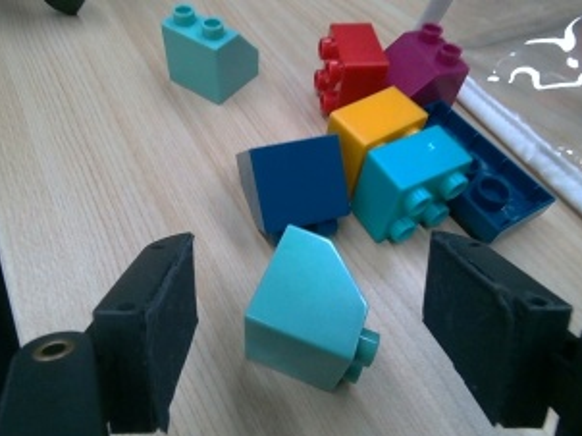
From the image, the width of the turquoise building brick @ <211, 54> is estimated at 44 millimeters.
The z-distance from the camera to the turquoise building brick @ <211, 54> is 176 millimeters.
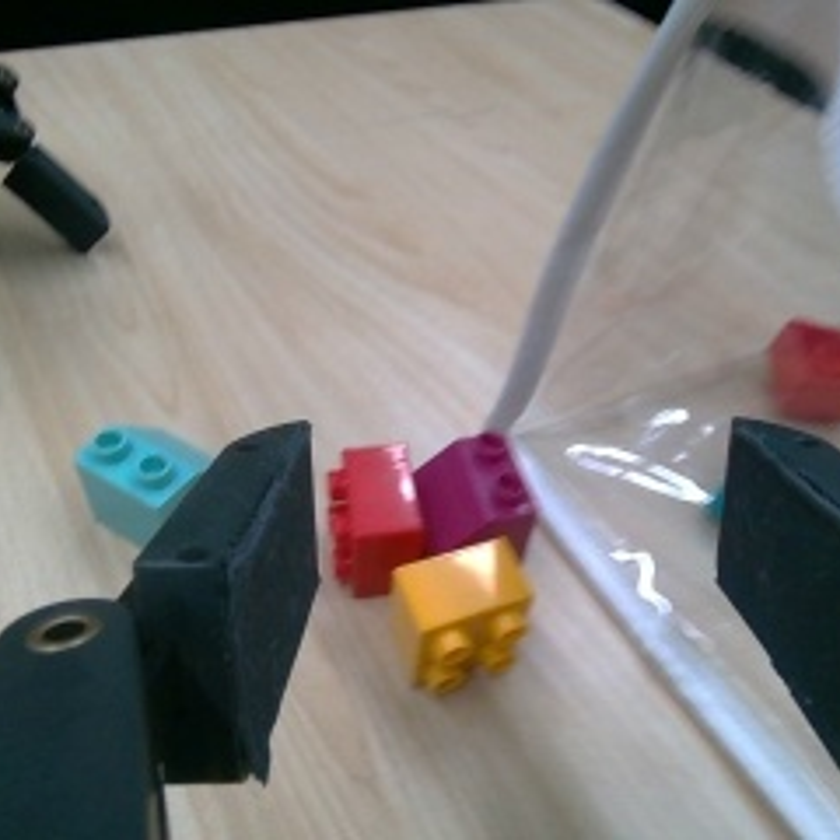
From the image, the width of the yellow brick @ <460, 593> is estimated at 37 millimeters.
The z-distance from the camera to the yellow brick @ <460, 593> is 193 millimeters.
